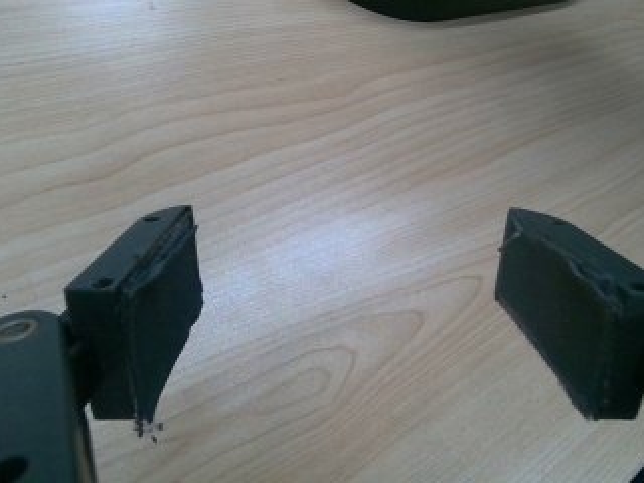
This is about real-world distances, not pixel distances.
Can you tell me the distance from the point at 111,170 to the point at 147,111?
3.6cm

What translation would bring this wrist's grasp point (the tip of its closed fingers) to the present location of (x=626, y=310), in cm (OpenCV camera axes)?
(4.5, 1.6, -3.6)

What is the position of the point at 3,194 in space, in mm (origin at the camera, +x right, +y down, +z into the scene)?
(-121, -18, 164)

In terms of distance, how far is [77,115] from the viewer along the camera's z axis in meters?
0.190

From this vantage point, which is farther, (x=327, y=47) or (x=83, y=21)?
(x=327, y=47)

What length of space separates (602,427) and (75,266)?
22.6 cm

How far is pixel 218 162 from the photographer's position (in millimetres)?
198

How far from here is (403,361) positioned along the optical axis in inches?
6.98

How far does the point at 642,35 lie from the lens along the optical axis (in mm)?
389

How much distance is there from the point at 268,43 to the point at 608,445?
258 mm

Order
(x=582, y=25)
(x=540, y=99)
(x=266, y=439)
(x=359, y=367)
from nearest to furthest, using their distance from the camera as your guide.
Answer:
1. (x=266, y=439)
2. (x=359, y=367)
3. (x=540, y=99)
4. (x=582, y=25)

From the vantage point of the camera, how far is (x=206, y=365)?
0.156 meters

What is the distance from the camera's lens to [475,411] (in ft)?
0.575

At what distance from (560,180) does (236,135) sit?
0.191m

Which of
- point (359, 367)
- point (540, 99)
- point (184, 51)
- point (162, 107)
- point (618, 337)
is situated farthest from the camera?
point (540, 99)

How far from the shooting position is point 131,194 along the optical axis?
17.9 cm

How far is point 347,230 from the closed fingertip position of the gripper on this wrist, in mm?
92

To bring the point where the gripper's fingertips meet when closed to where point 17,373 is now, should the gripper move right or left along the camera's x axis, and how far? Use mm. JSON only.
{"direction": "left", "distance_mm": 47}

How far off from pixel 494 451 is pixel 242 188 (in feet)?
0.491

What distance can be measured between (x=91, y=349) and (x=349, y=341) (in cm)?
11.6

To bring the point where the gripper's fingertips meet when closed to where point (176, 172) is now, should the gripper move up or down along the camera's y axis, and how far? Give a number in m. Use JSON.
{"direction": "up", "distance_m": 0.026}

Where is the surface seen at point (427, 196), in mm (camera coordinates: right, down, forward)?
(54, -23, 223)

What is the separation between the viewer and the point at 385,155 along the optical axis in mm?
229

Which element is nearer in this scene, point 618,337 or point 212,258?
point 618,337

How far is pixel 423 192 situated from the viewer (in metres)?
0.224

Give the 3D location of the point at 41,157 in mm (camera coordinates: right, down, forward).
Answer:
(-114, -34, 176)
